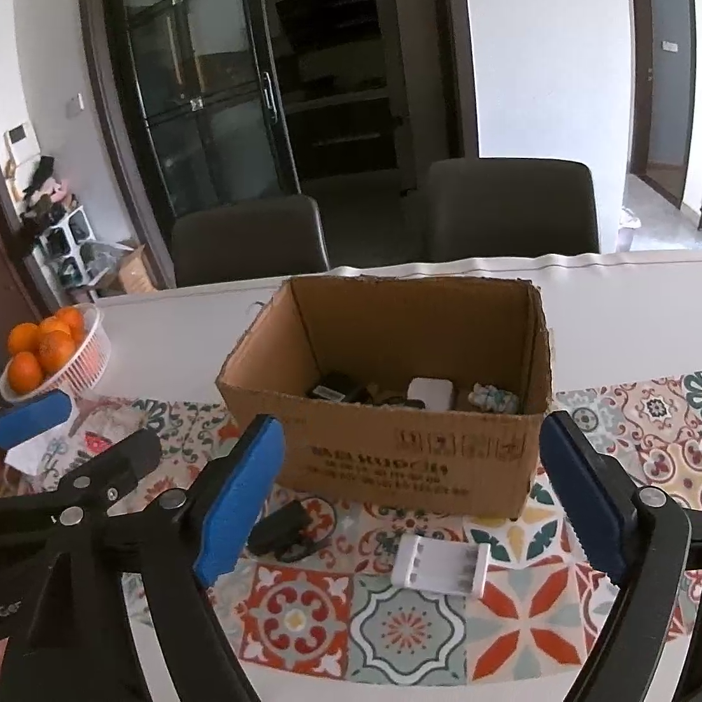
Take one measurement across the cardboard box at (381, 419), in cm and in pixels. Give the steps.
True size ≈ 20.0 cm
Edges: (376, 502), (391, 279)
Size in the image = √((391 − 376)² + (502 − 279)²) = 224 px
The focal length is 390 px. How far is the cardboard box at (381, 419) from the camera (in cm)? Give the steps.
Depth = focal length × true size ÷ size in the image = 390 × 20.0 ÷ 224 = 34.8 cm
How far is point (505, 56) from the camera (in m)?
1.105
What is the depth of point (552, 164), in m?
0.743
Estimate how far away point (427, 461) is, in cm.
25.6
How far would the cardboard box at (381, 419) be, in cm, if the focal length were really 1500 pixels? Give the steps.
Depth = focal length × true size ÷ size in the image = 1500 × 20.0 ÷ 224 = 133.9 cm
